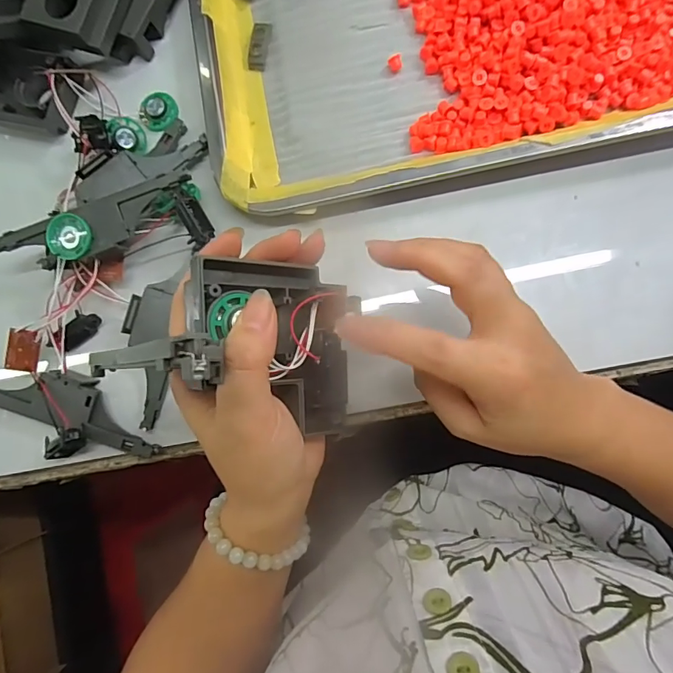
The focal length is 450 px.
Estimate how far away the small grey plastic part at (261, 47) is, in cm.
32.1
